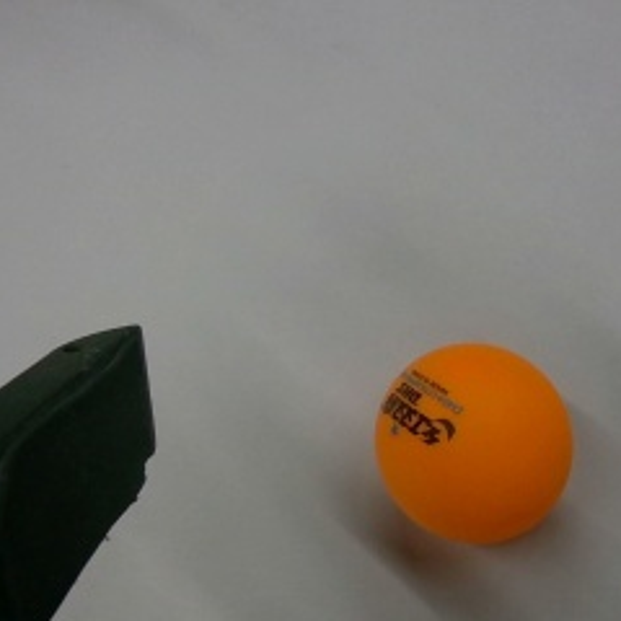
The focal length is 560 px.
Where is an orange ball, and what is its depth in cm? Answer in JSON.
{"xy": [474, 441], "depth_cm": 9.8}
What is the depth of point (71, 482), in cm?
6.7
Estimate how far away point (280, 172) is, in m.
0.180
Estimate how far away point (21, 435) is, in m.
0.059
